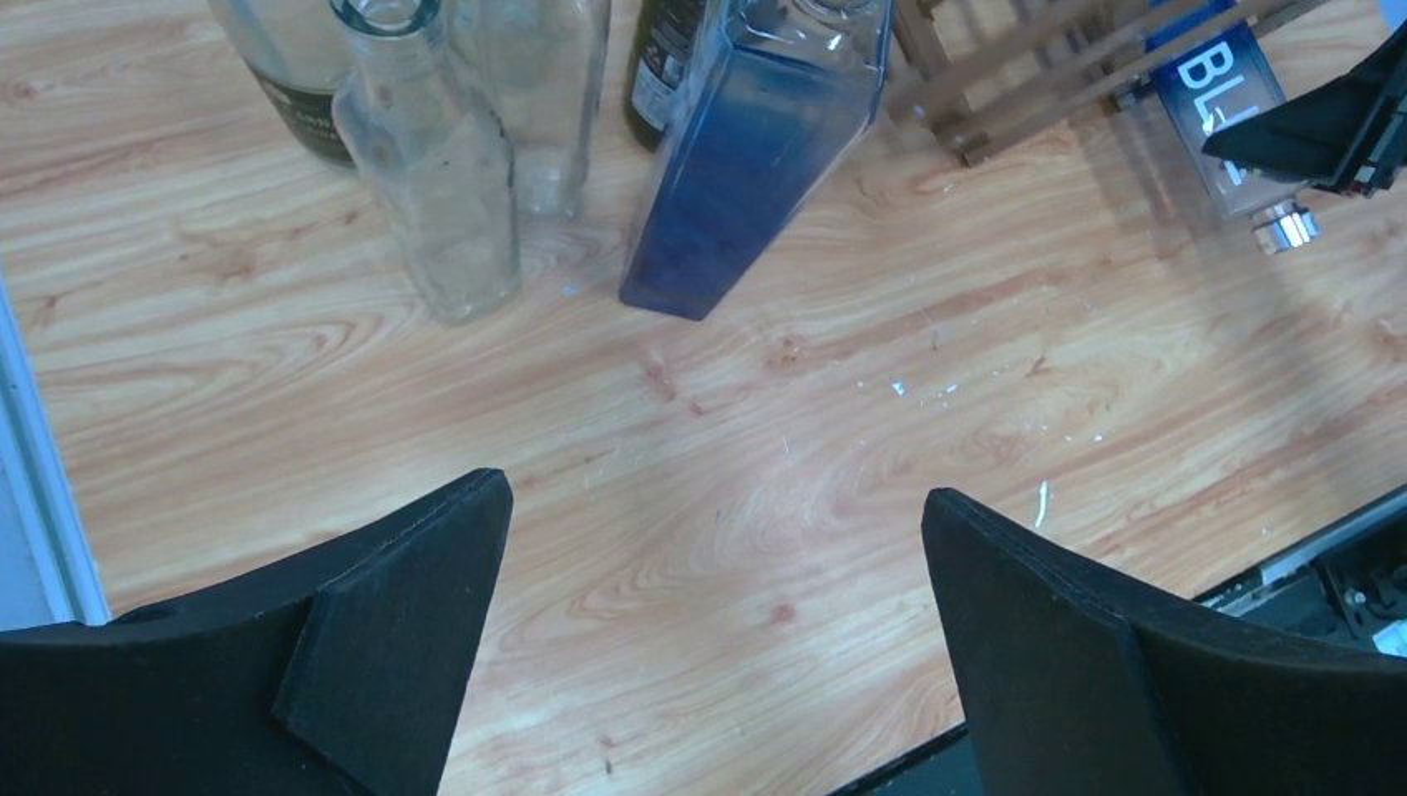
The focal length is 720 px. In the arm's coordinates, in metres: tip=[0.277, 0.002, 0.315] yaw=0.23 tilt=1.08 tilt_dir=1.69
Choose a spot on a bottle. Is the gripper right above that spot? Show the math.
Bottle: at (417, 123)
Going straight down, the gripper lands at: (613, 525)
Offset right in the image: about -0.085 m
Offset up in the image: about 0.124 m
Image right, in the arm's axes = (cos(yaw), sin(yaw)) = (cos(0.23), sin(0.23)) = (0.974, 0.228)
Image up, in the arm's axes = (-sin(yaw), cos(yaw)) = (-0.228, 0.974)
Move = offset right * image right + offset up * image up = -0.085 * (0.974, 0.228) + 0.124 * (-0.228, 0.974) = (-0.111, 0.101) m
New position = tip + move = (0.277, 0.002) + (-0.111, 0.101) = (0.166, 0.103) m
Distance to move = sqrt((-0.111)^2 + 0.101^2) = 0.150 m
Lined up (within 0.02 m)? 0.150 >= 0.02, so no
